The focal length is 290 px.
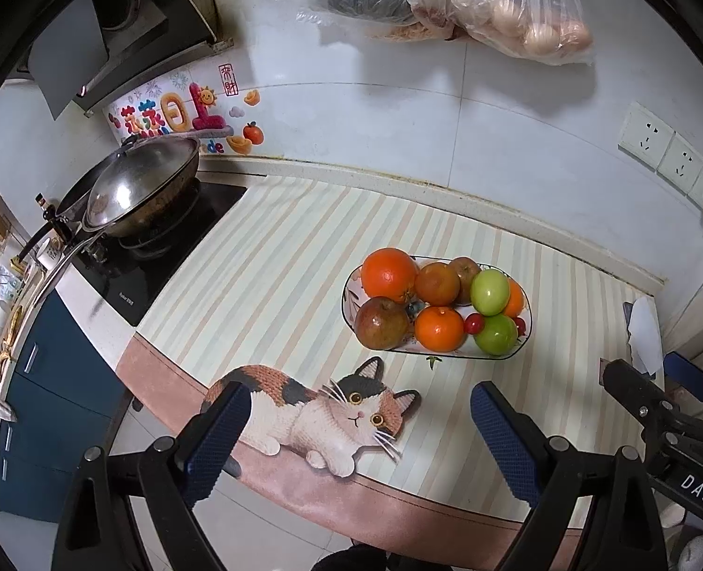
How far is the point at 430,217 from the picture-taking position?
1.698 feet

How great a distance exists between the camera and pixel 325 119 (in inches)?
19.00

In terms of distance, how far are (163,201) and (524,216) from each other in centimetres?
67.2

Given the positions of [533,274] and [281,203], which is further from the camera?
[281,203]

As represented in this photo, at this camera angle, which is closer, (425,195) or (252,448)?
(252,448)

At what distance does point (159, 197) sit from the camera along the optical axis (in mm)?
424

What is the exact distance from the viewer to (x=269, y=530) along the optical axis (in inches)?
30.26

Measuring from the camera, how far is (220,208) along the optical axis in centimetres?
58.9

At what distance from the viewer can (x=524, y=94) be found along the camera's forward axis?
0.290 metres

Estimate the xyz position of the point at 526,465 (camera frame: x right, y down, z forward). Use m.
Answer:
(0.051, 0.052, 0.060)

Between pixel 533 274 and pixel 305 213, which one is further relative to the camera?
pixel 305 213

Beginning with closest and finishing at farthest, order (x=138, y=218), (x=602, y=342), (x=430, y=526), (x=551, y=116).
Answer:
(x=430, y=526), (x=551, y=116), (x=602, y=342), (x=138, y=218)

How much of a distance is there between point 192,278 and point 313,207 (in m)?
0.273

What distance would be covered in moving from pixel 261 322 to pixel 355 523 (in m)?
0.307

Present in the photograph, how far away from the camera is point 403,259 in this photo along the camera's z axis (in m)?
0.365

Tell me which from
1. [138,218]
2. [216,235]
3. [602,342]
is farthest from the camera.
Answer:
[216,235]

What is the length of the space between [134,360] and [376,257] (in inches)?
17.63

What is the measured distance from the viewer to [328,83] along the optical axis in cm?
41.3

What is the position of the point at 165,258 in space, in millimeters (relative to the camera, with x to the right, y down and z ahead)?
(-393, -61, 515)

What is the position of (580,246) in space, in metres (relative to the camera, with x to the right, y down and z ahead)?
(0.437, -0.082, 0.419)

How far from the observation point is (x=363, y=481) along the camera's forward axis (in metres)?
0.279

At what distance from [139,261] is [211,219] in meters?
0.199

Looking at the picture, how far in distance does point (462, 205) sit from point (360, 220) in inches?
7.68
